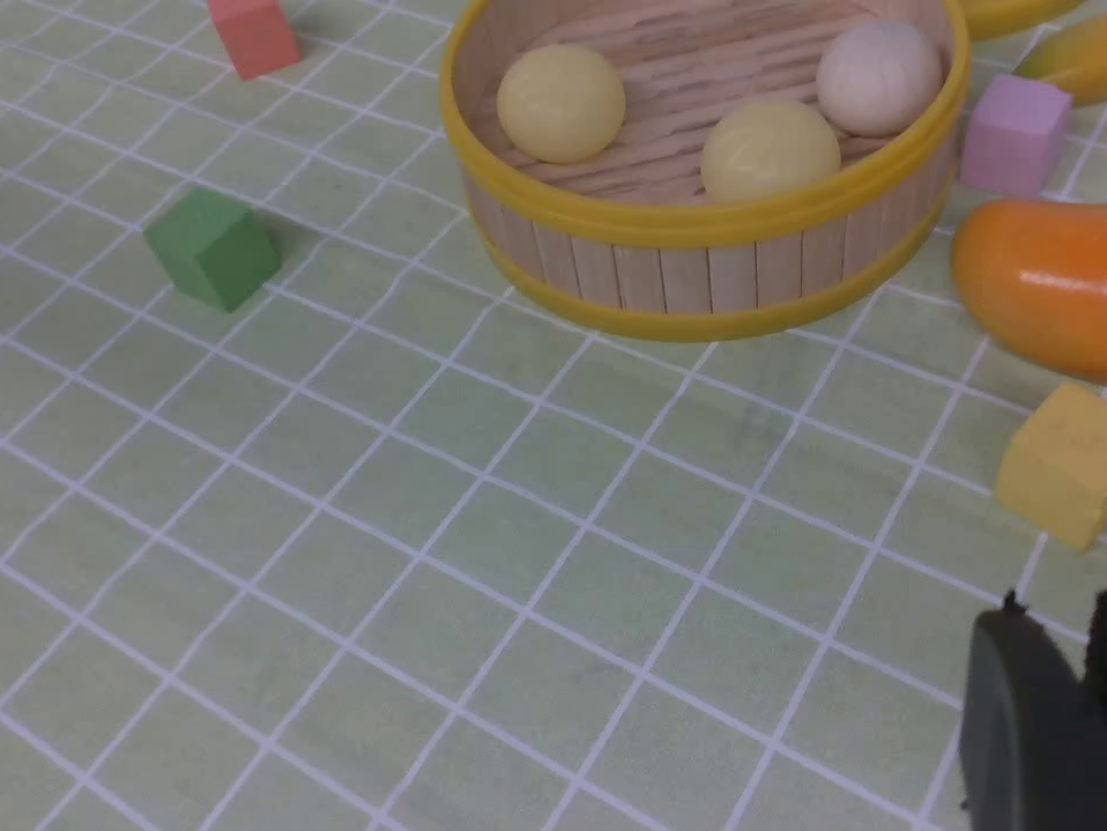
Does the green cube fit in 3.6 inches of space side to side?
(a) No (b) Yes
(b) Yes
